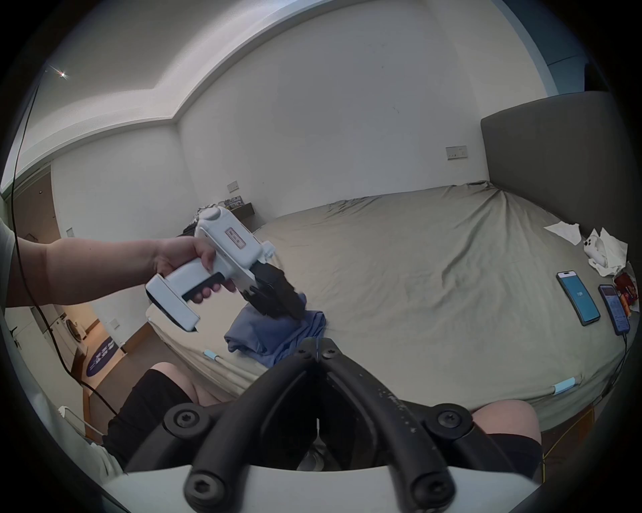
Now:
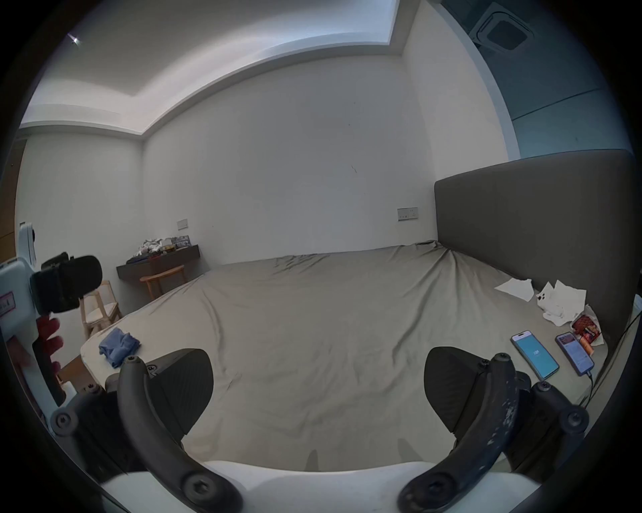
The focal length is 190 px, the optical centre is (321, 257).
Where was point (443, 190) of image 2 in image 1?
[489, 129]
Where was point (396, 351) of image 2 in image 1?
[446, 273]
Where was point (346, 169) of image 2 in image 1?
[387, 110]
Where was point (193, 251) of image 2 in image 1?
[247, 209]
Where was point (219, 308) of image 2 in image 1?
[278, 250]
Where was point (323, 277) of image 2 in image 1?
[376, 215]
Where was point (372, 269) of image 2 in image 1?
[424, 206]
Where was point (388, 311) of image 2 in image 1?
[439, 240]
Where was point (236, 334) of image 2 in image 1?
[295, 267]
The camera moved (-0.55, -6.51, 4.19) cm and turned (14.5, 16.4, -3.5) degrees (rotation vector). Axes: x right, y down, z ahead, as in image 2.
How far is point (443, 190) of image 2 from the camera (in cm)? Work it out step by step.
Same point in image 1: (489, 129)
Lens distortion: too large to triangulate
Depth: about 113.0 cm
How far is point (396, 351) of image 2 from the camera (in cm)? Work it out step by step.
Same point in image 1: (446, 273)
Lens distortion: too large to triangulate
Depth: about 39.6 cm
